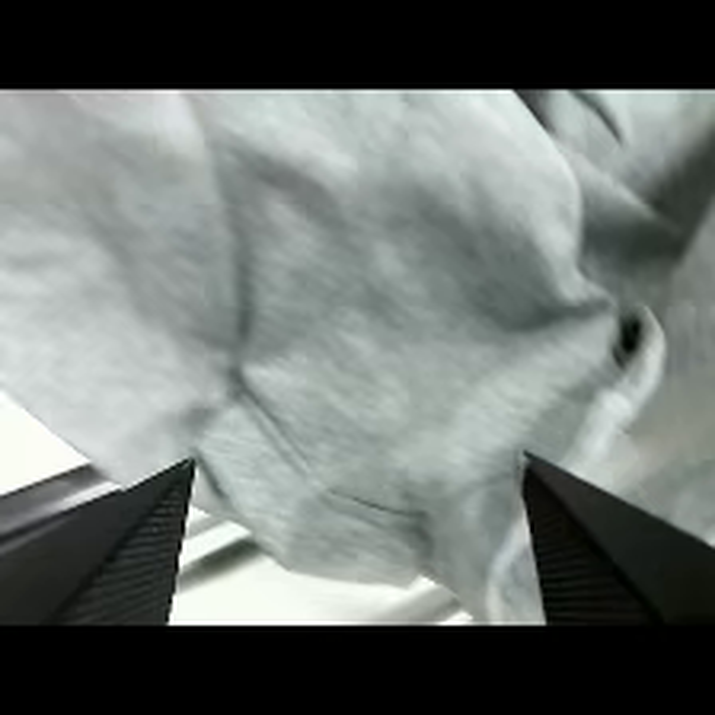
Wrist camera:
When the spot at pixel 94,477 and the spot at pixel 122,151 are compared by camera distance, the farther is the spot at pixel 94,477.
When the spot at pixel 250,419 and the spot at pixel 46,269 are compared by camera distance, the farther is the spot at pixel 250,419.
When the spot at pixel 62,391 and the spot at pixel 75,126 are compared by camera distance, the farther is the spot at pixel 62,391.
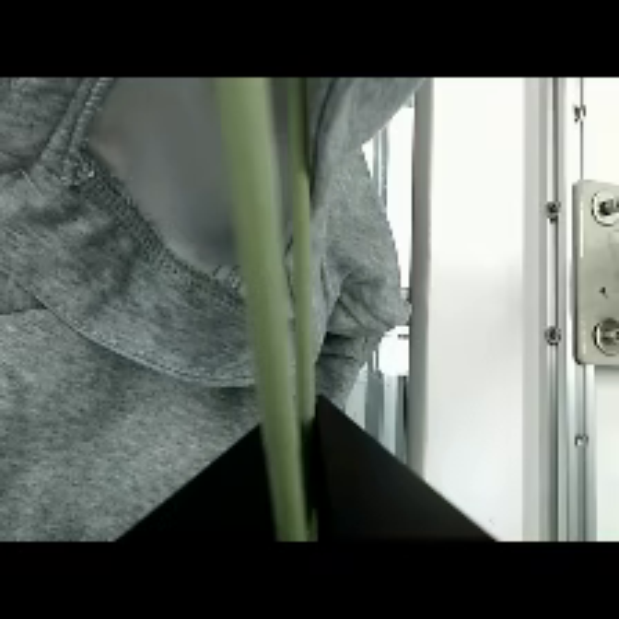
When the spot at pixel 598,421 and the spot at pixel 48,172 are compared by camera distance, the farther is the spot at pixel 598,421.
When the spot at pixel 559,421 and the spot at pixel 100,388 are compared by camera distance, the farther is the spot at pixel 559,421.
